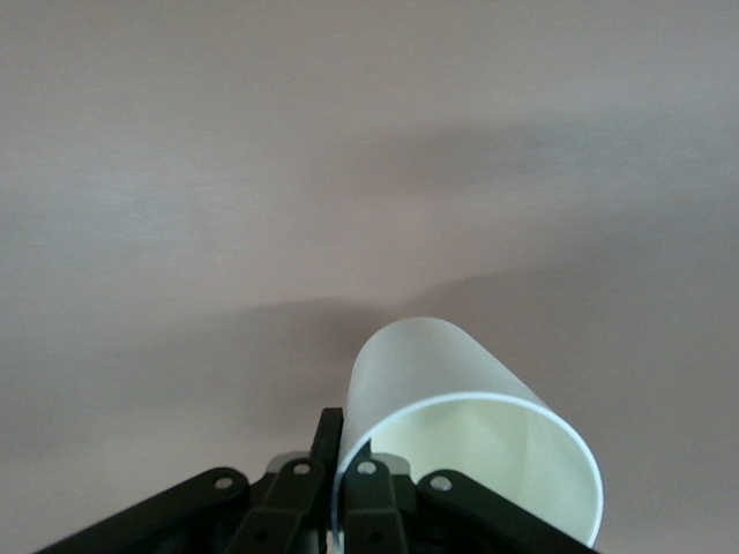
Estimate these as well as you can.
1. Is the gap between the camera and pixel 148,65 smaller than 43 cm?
yes
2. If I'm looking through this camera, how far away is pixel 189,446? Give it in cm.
26.2 cm
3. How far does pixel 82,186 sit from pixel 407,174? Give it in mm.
168 mm
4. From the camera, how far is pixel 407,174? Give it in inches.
9.3 in
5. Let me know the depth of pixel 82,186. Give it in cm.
22.9 cm
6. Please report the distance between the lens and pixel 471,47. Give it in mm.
224 mm
